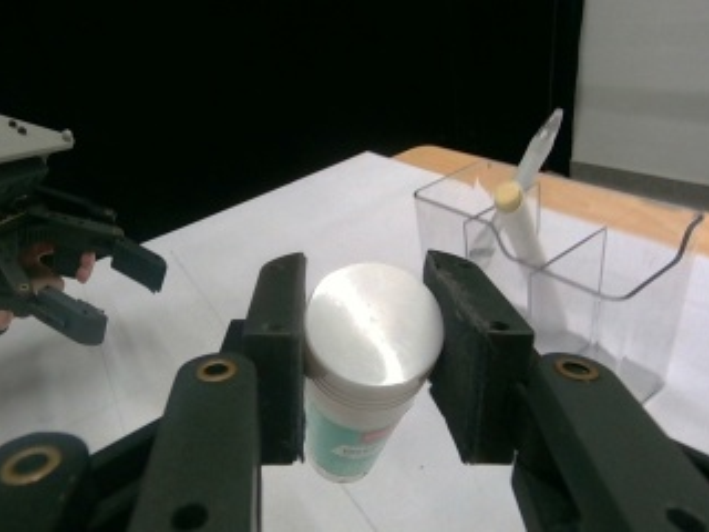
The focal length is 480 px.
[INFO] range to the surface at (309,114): 1.295 m
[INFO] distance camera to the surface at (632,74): 1.553 m
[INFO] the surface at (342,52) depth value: 1.282 m
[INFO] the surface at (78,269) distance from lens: 0.316 m
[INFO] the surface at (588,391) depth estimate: 0.066 m
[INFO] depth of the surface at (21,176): 0.261 m
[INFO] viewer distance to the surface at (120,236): 0.317 m
